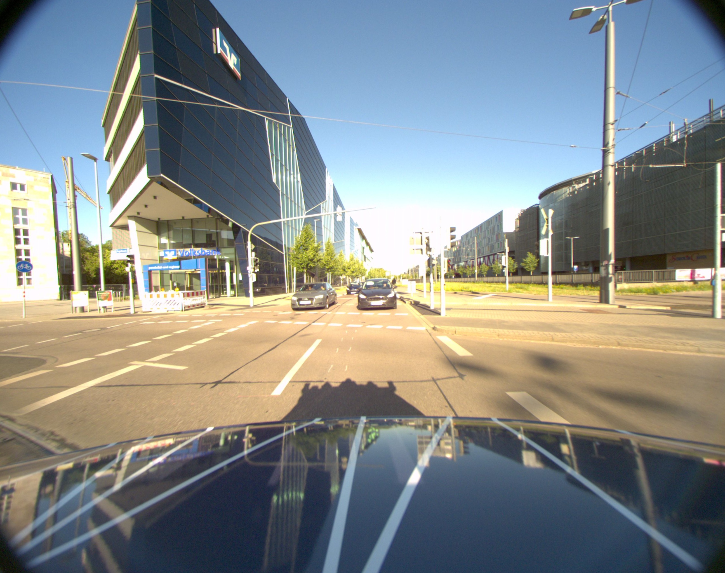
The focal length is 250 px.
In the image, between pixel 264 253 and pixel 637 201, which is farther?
pixel 637 201

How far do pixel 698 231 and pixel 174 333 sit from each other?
63255 millimetres

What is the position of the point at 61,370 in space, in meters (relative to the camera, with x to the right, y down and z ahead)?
(-5.99, 1.60, 5.03)

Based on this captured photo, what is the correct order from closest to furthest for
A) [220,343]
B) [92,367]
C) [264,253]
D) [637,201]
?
1. [92,367]
2. [220,343]
3. [264,253]
4. [637,201]

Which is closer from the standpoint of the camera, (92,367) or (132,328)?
(92,367)

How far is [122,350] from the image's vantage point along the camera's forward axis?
6476 mm

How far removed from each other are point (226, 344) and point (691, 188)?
62.8m

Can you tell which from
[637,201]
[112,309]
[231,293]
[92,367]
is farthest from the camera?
[637,201]

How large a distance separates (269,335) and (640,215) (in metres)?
66.2

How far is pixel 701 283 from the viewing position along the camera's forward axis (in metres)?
16.1

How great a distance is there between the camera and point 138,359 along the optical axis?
221 inches

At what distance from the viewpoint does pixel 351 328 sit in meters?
8.33

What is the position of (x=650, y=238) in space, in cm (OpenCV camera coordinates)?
(4929, -873, 4377)

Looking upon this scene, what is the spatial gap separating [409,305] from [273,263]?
71.9 feet

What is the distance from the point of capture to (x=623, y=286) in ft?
57.8

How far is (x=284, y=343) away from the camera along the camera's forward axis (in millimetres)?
6531

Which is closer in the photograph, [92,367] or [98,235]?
[92,367]

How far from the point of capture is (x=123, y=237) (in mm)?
28127

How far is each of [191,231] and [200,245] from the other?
1799mm

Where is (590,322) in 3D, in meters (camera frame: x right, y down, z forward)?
(5.60, 0.82, 6.30)

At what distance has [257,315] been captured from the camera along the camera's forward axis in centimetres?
1219

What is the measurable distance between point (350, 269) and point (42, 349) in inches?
1863

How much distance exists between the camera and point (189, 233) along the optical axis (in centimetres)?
2656
